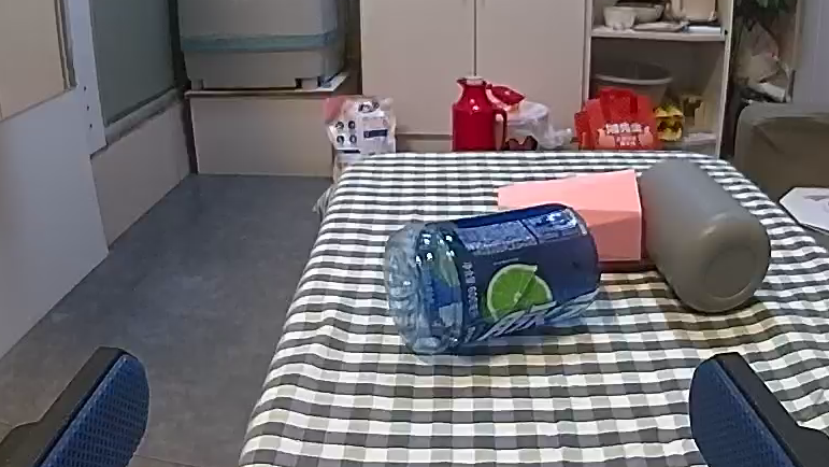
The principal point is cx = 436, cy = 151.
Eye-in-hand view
Input: Give me the signed offset of the blue plastic bottle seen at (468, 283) from the camera along each of the axes x right, y down, z forward, in inches.
Output: (1.1, 2.4, 13.3)
